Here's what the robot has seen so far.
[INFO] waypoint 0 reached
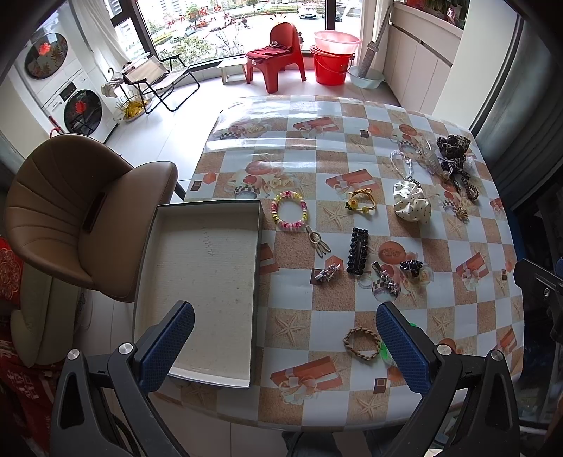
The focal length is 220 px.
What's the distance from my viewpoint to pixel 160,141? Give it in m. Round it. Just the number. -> 1.35
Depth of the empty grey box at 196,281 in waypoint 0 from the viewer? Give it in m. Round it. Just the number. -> 0.34
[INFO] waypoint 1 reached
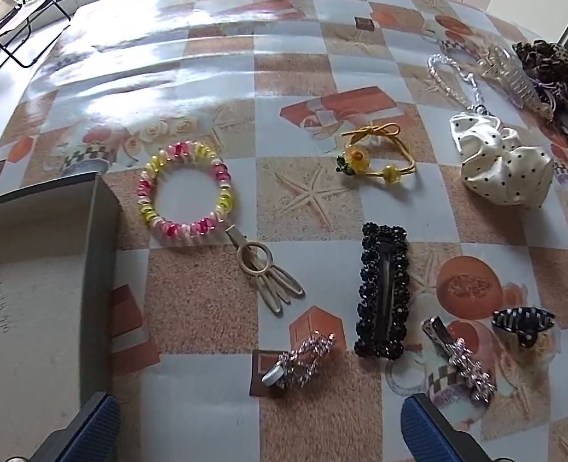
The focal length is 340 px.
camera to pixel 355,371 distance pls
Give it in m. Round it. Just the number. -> 0.17
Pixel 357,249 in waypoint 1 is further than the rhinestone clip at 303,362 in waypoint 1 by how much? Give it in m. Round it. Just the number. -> 0.03
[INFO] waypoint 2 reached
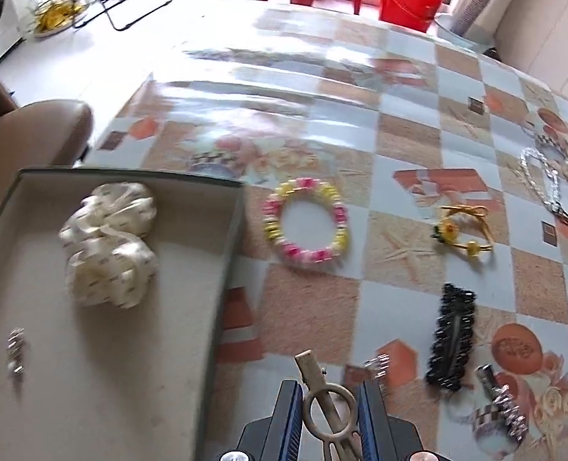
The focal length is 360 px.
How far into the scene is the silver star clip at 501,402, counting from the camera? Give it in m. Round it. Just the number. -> 0.20
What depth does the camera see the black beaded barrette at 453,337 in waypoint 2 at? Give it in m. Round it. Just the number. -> 0.22
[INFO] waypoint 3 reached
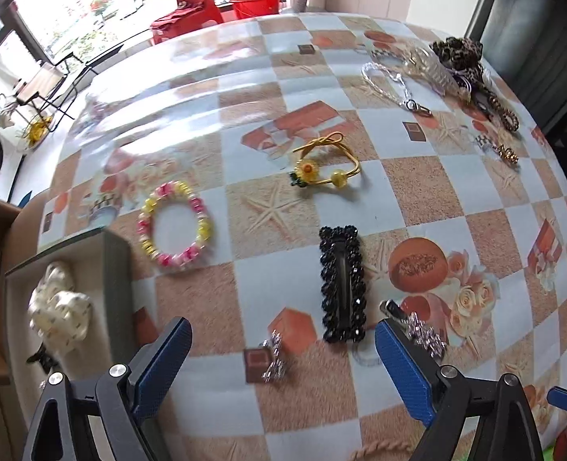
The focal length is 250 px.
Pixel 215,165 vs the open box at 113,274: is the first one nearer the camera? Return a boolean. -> false
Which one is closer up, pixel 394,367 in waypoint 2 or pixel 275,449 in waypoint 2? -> pixel 275,449 in waypoint 2
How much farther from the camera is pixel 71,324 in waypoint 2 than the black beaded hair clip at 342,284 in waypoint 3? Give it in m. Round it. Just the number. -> 0.07
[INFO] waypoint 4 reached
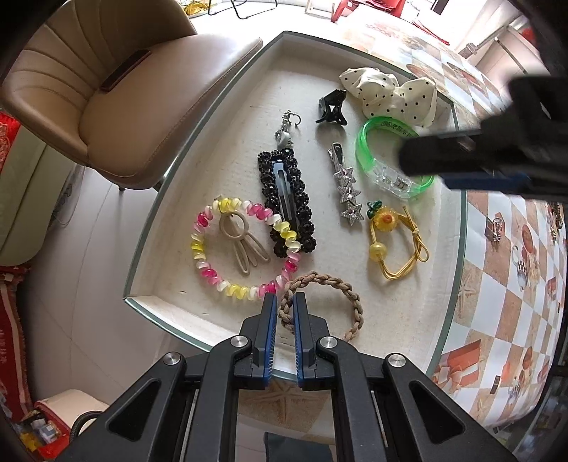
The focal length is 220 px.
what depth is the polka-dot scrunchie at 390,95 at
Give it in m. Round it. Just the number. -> 0.14
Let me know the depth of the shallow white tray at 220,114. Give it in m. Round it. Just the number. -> 0.14
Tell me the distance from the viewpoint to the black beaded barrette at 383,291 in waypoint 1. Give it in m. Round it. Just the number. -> 0.18
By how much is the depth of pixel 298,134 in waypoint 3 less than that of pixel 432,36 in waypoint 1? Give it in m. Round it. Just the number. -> 0.11
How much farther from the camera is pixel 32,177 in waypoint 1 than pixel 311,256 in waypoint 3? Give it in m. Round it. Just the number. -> 0.05
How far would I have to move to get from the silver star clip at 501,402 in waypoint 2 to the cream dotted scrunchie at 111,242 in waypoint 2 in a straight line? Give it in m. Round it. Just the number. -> 0.29
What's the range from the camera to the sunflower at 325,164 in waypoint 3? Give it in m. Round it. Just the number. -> 0.20
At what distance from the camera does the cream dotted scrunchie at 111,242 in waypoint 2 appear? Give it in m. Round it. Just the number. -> 0.22
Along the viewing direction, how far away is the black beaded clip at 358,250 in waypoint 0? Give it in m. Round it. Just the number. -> 0.34
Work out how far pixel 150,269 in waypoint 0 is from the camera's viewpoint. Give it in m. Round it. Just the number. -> 0.34
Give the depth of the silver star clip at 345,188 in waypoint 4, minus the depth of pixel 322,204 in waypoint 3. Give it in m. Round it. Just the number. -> -0.03
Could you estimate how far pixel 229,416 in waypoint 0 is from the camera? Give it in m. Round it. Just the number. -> 0.25
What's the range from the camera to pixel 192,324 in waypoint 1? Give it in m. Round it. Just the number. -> 0.18
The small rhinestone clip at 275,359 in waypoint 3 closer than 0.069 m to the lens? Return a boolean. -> false
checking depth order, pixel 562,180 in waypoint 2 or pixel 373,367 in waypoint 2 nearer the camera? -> pixel 373,367 in waypoint 2
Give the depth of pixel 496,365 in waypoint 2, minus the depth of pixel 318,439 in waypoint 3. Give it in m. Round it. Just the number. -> 0.10
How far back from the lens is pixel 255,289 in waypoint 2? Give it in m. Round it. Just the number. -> 0.25
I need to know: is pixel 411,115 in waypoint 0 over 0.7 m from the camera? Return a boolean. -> false
